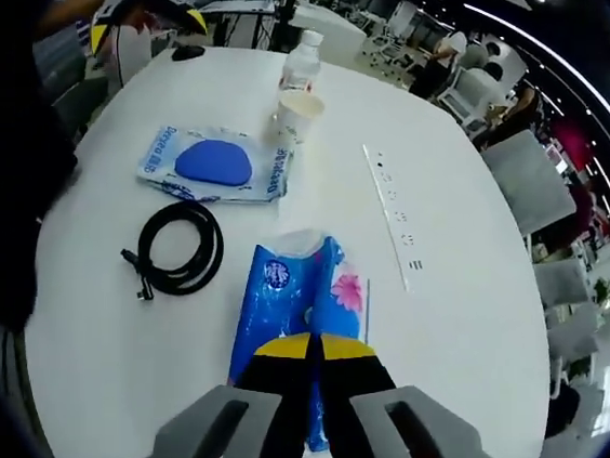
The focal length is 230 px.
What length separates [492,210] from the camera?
0.658 m

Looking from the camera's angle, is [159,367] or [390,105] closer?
[159,367]

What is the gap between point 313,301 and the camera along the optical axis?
0.145 metres

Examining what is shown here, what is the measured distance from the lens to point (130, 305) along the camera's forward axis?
22.1 centimetres

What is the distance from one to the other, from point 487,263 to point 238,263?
60.6 centimetres

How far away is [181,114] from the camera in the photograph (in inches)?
17.90

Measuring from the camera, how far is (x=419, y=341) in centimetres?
30.4

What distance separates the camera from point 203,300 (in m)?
0.259

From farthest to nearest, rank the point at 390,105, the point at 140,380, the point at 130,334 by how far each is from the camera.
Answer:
the point at 390,105
the point at 130,334
the point at 140,380

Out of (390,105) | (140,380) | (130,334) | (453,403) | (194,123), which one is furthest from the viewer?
(390,105)

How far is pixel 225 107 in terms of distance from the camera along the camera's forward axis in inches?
20.06

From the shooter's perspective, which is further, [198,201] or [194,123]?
[194,123]

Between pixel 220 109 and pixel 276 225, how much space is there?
37.4 centimetres

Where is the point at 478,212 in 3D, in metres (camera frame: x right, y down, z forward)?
(0.568, -0.056, 0.595)

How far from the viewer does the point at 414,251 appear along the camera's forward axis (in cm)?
40.7

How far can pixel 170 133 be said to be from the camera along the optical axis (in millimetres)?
396

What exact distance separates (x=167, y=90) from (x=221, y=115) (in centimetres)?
26.3

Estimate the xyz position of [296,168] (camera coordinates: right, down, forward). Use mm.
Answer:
(-16, -119, 441)

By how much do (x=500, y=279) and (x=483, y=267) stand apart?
3.58 inches

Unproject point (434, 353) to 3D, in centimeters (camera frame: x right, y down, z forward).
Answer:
(21.4, 20.7, 29.7)

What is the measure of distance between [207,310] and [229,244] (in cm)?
9.8

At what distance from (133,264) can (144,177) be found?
0.172m

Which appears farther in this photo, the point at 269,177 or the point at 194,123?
the point at 194,123
